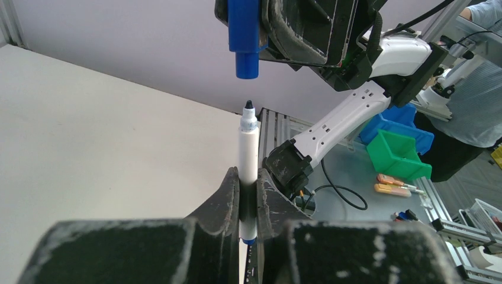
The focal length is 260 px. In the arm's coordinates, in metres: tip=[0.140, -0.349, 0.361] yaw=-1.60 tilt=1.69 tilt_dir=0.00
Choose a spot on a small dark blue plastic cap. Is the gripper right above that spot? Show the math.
Small dark blue plastic cap: pixel (246, 59)
Where the gripper would land: below the image
Error right in the image ~ -0.022 m
Error up in the image ~ -0.007 m (measured in the arm's xy plane; from this camera angle, the point appears above the landing spot)
Image right, in the arm's axes = (cos(yaw), sin(yaw)) = (cos(-1.60), sin(-1.60)) = (-0.029, -1.000)
Image up, in the arm's axes = (-sin(yaw), cos(yaw)) = (1.000, -0.029)
Move = error right * image right + error up * image up = -0.022 * (-0.029, -1.000) + (-0.007) * (1.000, -0.029) = (-0.006, 0.022) m
Target = tip + move = (0.140, -0.349) + (-0.006, 0.022) = (0.134, -0.327) m
Length of the move = sqrt((-0.006)**2 + 0.022**2) = 0.023 m
Lined up (within 0.02 m)? 0.023 >= 0.02, so no
